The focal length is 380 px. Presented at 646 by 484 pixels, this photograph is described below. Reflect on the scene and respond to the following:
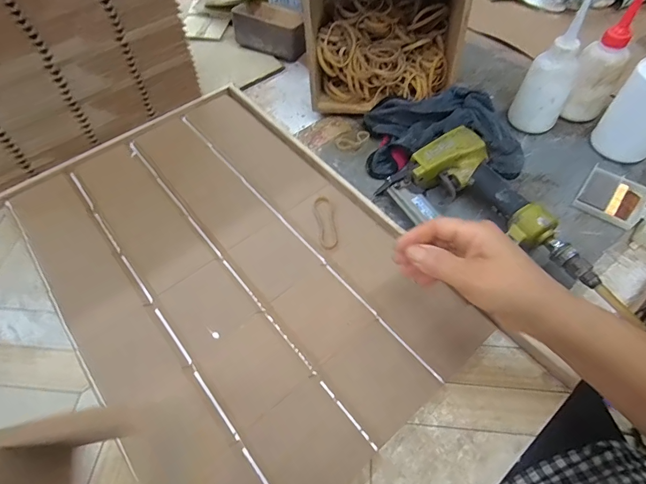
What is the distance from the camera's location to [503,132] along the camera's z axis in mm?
510

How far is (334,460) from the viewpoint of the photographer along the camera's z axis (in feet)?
1.067

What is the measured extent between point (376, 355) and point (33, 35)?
1.641 feet

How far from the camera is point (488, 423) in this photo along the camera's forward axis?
337mm

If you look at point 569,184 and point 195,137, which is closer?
point 569,184

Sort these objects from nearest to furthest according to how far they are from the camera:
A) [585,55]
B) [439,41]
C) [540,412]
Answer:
[540,412], [585,55], [439,41]

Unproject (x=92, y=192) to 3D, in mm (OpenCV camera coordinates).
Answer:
(-306, -65, 501)

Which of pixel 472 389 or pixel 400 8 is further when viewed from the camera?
pixel 400 8

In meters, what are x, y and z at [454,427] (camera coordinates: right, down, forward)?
(0.117, 0.165, 0.337)

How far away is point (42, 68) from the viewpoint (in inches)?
17.20

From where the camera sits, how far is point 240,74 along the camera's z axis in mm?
642

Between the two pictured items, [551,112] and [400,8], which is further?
[400,8]

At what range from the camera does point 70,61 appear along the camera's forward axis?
0.451 m

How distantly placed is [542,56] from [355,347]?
0.430m

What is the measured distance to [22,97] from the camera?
0.444m

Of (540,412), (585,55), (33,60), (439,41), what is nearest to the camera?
(540,412)

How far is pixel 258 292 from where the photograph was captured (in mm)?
415

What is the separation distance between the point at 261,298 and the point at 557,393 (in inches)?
11.83

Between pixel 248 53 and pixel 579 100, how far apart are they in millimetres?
529

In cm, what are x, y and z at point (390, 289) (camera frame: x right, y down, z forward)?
(7.1, 5.0, 40.1)

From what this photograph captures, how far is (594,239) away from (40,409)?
0.603 metres

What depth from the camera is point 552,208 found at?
46.2 cm

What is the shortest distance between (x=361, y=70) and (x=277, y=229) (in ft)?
0.855
